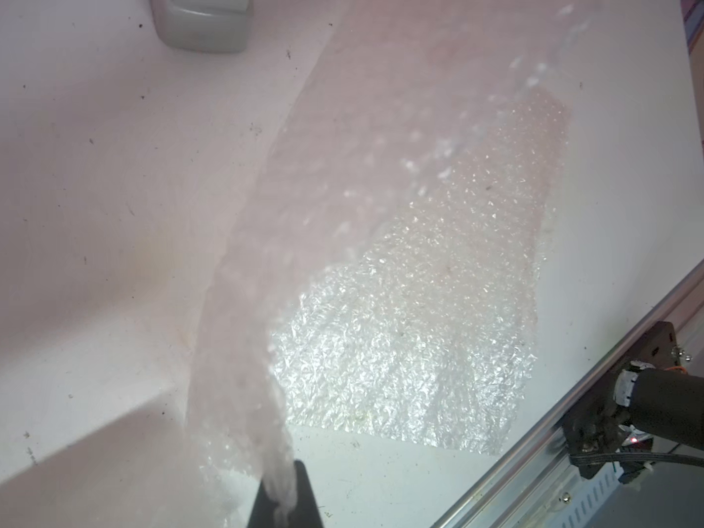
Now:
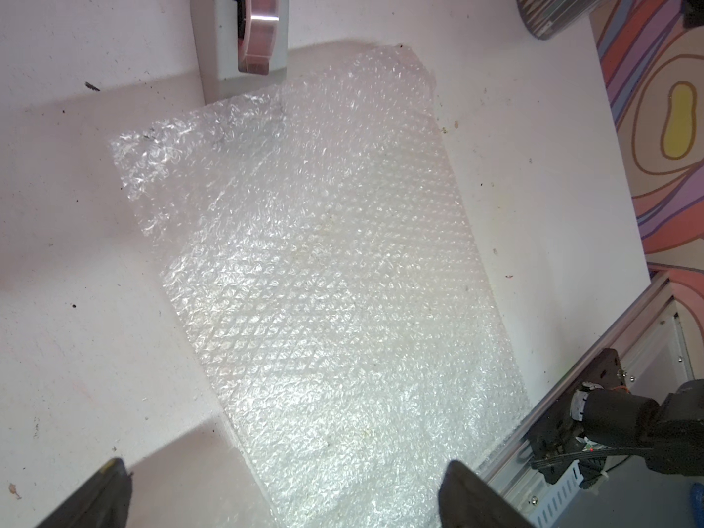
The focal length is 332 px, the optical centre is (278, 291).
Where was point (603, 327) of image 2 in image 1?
[657, 297]
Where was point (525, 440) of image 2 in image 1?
[558, 428]
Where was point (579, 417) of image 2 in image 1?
[625, 401]
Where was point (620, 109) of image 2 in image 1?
[694, 27]
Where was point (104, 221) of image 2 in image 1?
[1, 131]
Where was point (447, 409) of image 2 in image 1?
[466, 390]
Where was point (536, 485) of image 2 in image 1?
[569, 480]
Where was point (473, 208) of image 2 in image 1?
[506, 142]
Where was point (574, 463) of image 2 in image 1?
[614, 454]
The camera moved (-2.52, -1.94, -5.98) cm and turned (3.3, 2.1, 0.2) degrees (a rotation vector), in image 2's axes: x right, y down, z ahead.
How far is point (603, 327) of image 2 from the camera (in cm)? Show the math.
Match in image 1: (657, 297)
Lens distortion: small
Corrected for the turn = (657, 297) rotated by (-3.3, -2.1, -0.2) degrees = (631, 314)
Shift in x = 631 - 603 = 28 px
Pixels from centre = 631 - 278 = 353 px
Depth = (focal length × move right - pixels from centre × move ahead) / shift = (332 × (-2.52) - 353 × (-5.98)) / 28 = (-836.64 - (-2110.94)) / 28 = 1274.3 / 28 = 45.5 cm
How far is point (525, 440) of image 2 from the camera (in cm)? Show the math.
Match in image 1: (558, 428)
Lens distortion: small, but non-square pixels can throw off triangulation
Estimated depth ≈ 38.5 cm
